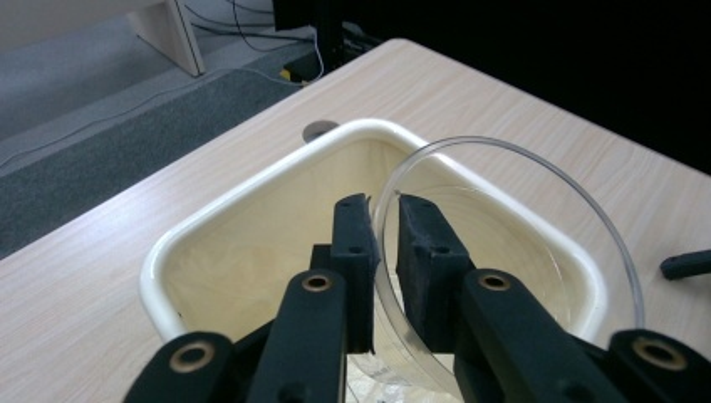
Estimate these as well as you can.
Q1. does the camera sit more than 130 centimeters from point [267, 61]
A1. yes

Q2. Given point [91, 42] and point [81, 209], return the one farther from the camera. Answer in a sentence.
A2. Of point [91, 42] and point [81, 209], the one with the larger depth is point [91, 42].

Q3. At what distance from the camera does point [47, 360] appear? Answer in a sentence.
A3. The camera is separated from point [47, 360] by 27 centimeters.

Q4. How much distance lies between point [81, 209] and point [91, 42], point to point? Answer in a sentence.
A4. The distance from point [81, 209] to point [91, 42] is 111 centimeters.

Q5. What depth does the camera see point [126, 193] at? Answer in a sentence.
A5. Along the camera's viewing axis, point [126, 193] is 37 centimeters out.

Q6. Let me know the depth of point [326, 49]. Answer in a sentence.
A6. In this image, the depth of point [326, 49] is roughly 159 centimeters.

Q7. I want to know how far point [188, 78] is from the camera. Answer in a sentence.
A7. Point [188, 78] appears at a camera distance of 162 centimeters.

